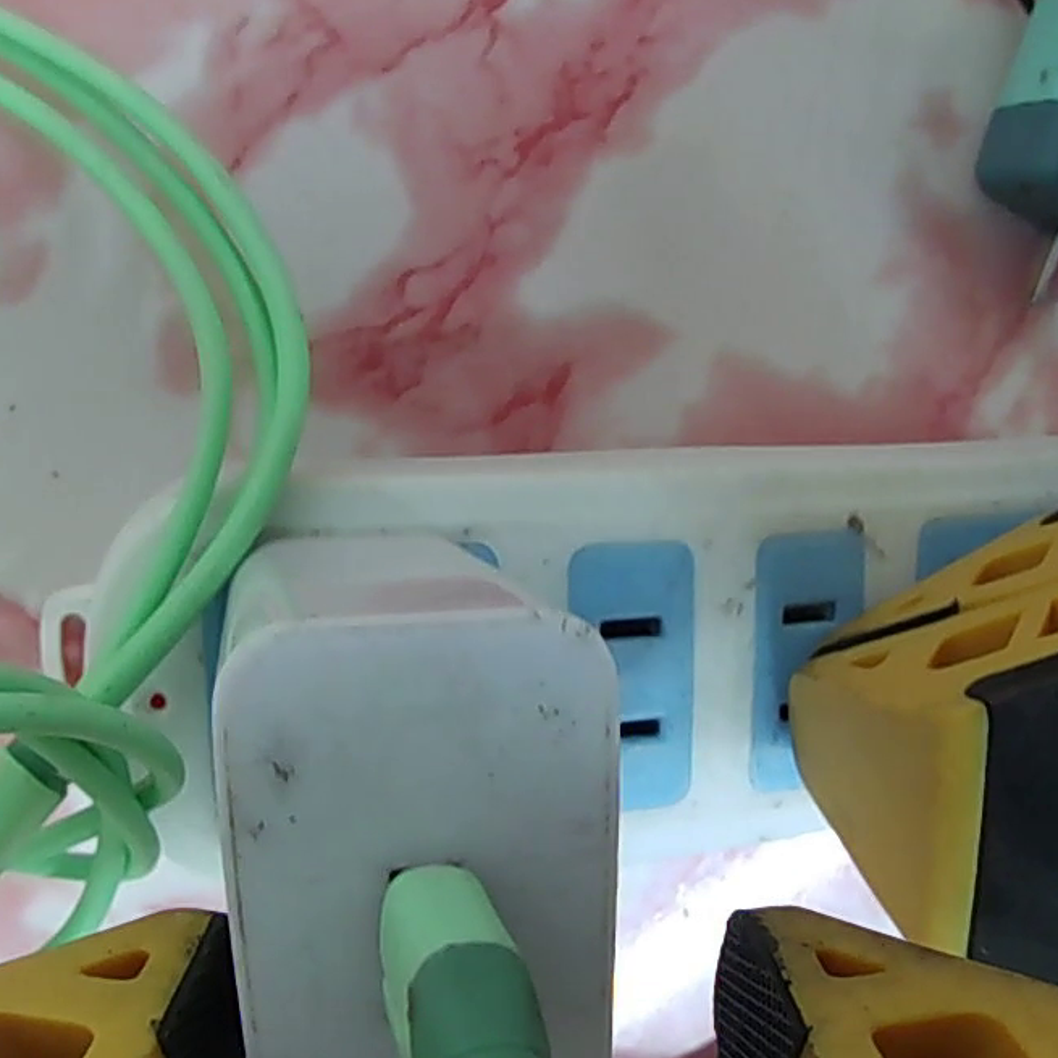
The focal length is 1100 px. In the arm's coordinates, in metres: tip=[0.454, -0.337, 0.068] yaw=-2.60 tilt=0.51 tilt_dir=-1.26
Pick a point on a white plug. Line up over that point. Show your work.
White plug: at (420, 750)
Spot straight below the gripper: (418, 923)
Offset right in the image ~ -0.001 m
Offset up in the image ~ 0.019 m
Image right, in the arm's axes = (cos(yaw), sin(yaw)) = (cos(-2.60), sin(-2.60)) = (-0.857, -0.516)
Image up, in the arm's axes = (-sin(yaw), cos(yaw)) = (0.516, -0.857)
Move = offset right * image right + offset up * image up = -0.001 * (-0.857, -0.516) + 0.019 * (0.516, -0.857) = (0.011, -0.016) m
Goal = tip + move = (0.454, -0.337) + (0.011, -0.016) = (0.465, -0.353) m
Distance to move = sqrt(0.011**2 + (-0.016)**2) = 0.019 m
Lined up to begin with (within 0.02 m)? 0.019 < 0.02, so yes
